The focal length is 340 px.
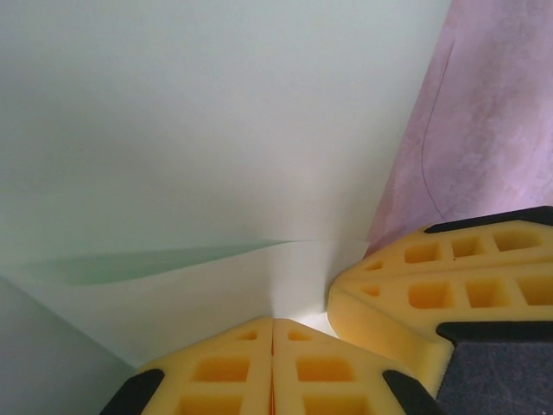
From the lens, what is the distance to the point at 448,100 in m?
0.112

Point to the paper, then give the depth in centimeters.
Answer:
(216, 130), 6.5 centimeters

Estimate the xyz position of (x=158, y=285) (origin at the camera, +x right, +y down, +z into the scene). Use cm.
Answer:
(-2.3, 1.5, 6.9)

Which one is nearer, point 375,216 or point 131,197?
point 131,197

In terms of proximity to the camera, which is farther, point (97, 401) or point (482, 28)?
point (482, 28)

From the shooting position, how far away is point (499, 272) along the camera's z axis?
0.073 metres

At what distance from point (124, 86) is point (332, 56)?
0.150 ft

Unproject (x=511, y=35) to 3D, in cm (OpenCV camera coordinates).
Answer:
(8.7, -6.4, 12.2)

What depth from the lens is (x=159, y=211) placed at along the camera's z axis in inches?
2.52

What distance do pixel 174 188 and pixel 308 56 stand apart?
1.55 inches

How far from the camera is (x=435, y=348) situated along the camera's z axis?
6.2 cm

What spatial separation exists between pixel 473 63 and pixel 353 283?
0.281 feet

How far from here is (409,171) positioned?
111 millimetres

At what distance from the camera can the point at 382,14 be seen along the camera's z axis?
0.264 ft

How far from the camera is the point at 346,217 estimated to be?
0.325 ft

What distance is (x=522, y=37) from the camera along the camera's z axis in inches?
5.03

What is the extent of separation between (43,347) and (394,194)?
10.0 centimetres

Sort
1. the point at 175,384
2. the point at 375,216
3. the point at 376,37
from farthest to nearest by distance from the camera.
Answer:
1. the point at 375,216
2. the point at 376,37
3. the point at 175,384
